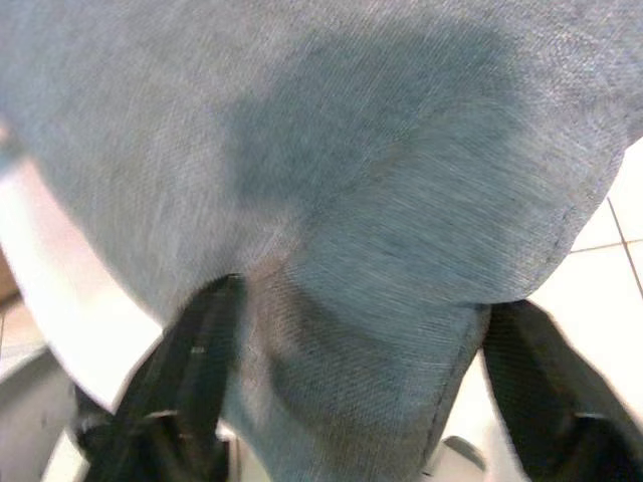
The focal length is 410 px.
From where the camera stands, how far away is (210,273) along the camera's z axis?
0.116 metres

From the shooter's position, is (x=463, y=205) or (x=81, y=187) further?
(x=81, y=187)

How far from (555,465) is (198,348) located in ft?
0.227

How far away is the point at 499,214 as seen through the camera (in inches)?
3.19

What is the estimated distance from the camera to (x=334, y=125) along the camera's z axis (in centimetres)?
10.7

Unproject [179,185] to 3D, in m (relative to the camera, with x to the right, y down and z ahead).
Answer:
(-0.042, -0.015, 0.120)

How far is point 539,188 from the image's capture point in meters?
0.081

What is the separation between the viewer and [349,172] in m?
0.103

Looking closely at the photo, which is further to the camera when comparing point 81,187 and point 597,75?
point 81,187

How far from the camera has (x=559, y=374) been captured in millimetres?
75

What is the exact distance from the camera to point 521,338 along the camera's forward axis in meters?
0.081

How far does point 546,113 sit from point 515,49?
17 millimetres

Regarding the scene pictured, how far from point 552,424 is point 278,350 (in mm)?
61

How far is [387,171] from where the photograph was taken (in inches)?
3.74

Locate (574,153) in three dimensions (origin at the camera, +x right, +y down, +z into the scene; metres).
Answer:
(0.051, -0.017, 0.083)

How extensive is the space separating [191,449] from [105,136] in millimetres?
108

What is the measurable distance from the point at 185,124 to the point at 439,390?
9.9cm

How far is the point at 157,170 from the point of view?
0.407 ft

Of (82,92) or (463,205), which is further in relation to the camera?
(82,92)

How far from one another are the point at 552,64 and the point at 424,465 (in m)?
0.096

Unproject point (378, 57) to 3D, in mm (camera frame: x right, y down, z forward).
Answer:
(15, -45, 104)
